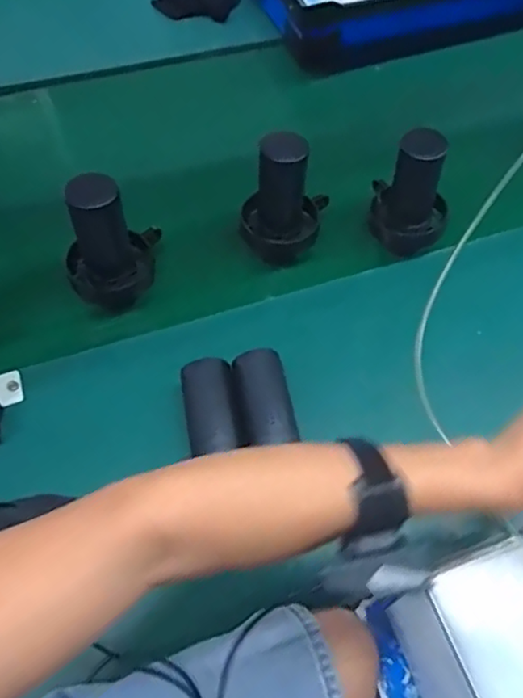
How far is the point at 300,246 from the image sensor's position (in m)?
0.78

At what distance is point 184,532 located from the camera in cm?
34.0

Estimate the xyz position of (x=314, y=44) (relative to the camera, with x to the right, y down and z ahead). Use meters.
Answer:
(0.088, -0.502, 0.964)

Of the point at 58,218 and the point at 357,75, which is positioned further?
the point at 357,75

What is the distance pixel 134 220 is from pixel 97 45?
660 mm

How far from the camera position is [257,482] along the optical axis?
359 millimetres

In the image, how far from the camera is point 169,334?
70.2 centimetres

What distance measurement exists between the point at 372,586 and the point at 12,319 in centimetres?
53.4

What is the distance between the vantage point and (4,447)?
647 mm

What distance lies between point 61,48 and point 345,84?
60.9 cm

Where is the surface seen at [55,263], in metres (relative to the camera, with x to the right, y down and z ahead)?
(-0.248, -0.104, 0.735)

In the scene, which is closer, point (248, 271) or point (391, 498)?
point (391, 498)

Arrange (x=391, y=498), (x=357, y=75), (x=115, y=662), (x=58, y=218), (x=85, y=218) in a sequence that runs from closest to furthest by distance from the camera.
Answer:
(x=391, y=498) < (x=115, y=662) < (x=85, y=218) < (x=58, y=218) < (x=357, y=75)

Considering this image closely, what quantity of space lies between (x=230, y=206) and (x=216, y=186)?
0.03m

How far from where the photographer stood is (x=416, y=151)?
663 mm

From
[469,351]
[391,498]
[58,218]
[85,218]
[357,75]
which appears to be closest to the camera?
[391,498]

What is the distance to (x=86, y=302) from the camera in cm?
72.5

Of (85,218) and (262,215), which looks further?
(262,215)

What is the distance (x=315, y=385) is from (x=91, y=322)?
0.921ft

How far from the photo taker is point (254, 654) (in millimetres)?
484

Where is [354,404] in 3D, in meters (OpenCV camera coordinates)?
(0.101, 0.058, 0.640)

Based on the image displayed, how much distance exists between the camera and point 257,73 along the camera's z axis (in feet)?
3.33

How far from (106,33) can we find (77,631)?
3.985 feet
